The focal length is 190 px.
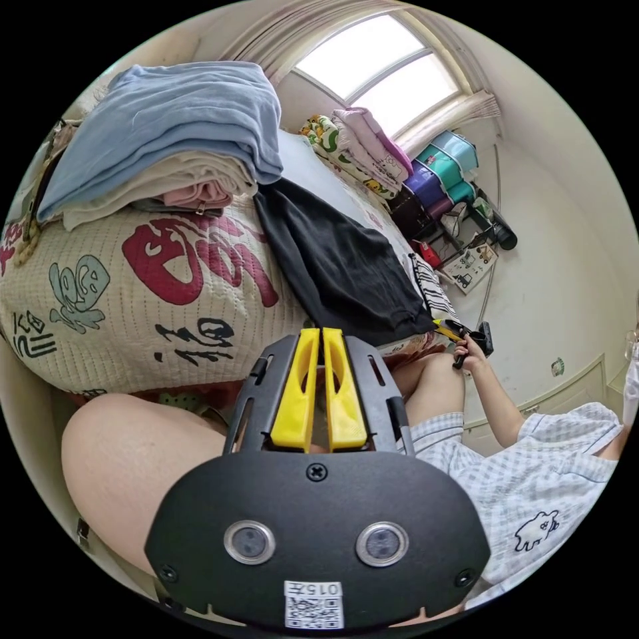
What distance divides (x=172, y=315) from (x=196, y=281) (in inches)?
1.71

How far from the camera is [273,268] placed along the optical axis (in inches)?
9.92

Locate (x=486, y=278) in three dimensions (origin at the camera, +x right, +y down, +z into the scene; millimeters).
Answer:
(2064, -583, 1750)

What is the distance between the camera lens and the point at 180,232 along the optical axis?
0.555 ft

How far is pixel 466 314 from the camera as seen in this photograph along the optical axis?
1.94 meters

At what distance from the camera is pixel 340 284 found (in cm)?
31.8

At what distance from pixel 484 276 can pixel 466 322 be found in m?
0.64

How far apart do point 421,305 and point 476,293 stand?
2.05 meters

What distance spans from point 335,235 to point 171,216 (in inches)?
12.50

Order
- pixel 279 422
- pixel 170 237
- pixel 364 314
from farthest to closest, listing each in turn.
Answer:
pixel 364 314 → pixel 170 237 → pixel 279 422

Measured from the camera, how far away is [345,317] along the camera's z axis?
0.30 m

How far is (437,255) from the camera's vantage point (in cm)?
203.5

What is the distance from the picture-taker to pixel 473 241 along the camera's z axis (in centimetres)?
154.8

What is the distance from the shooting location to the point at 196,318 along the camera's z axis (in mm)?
179

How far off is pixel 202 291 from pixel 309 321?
0.16 meters

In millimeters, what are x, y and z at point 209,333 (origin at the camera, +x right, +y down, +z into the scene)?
(-133, 9, 198)

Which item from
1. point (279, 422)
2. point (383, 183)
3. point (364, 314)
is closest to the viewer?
point (279, 422)

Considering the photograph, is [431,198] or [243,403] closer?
[243,403]

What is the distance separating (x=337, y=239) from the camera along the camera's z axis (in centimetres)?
38.4

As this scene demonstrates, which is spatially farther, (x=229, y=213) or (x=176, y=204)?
(x=229, y=213)

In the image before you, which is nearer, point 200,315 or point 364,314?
point 200,315

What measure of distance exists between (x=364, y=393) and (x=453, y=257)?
7.808ft

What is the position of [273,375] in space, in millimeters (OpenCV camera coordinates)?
(-22, 23, 84)
